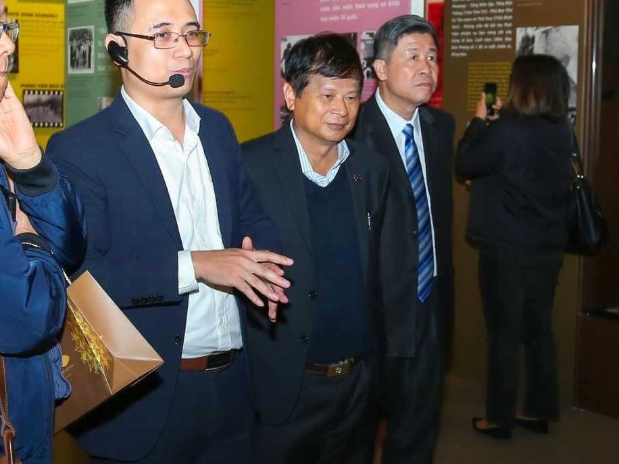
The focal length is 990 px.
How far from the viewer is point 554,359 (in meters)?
5.12

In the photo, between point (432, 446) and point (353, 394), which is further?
point (432, 446)

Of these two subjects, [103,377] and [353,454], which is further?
[353,454]

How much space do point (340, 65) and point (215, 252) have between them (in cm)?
81

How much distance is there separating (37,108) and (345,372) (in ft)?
20.7

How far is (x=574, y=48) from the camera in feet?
17.1

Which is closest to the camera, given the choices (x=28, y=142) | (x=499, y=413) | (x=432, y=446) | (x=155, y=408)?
(x=28, y=142)

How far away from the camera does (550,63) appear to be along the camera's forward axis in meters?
4.80

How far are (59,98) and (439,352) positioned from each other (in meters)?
6.00

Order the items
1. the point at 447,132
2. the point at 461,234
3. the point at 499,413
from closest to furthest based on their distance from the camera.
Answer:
the point at 447,132, the point at 499,413, the point at 461,234

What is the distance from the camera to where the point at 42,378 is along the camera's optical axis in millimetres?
1790

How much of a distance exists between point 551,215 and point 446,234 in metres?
1.49

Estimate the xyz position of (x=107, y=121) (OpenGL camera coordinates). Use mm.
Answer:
(-476, 260, -2334)

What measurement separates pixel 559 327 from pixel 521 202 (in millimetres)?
990

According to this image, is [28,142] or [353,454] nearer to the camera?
[28,142]

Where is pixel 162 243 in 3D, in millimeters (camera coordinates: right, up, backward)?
(-338, -26, -2294)

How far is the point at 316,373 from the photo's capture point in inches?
109

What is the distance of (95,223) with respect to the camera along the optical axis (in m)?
2.27

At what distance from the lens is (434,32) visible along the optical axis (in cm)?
335

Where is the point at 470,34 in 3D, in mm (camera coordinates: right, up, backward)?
(963, 1178, -5821)

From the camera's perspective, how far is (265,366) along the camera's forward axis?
2682mm

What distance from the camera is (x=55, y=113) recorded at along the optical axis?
8.57 metres

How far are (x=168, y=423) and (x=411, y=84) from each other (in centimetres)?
158
